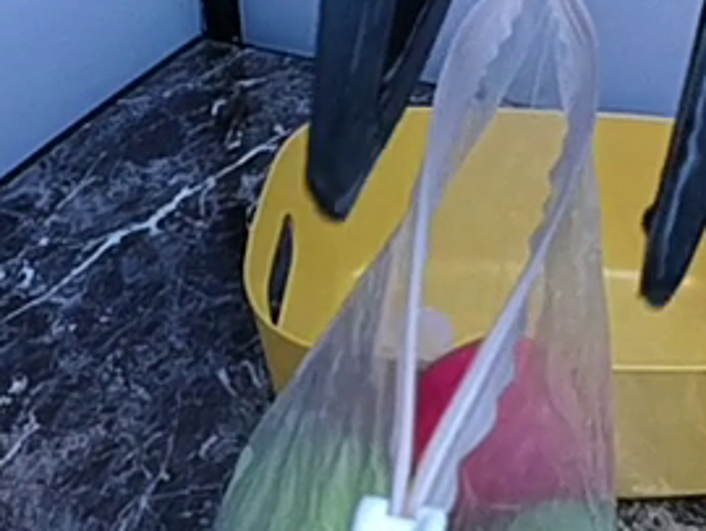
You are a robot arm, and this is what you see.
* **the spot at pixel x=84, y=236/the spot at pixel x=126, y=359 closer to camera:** The spot at pixel x=126, y=359
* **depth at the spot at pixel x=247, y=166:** 27.5 inches
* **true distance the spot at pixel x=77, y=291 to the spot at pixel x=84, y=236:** 2.4 inches
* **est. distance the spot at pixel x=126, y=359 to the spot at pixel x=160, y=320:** 1.5 inches
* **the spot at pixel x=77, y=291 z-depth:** 23.1 inches
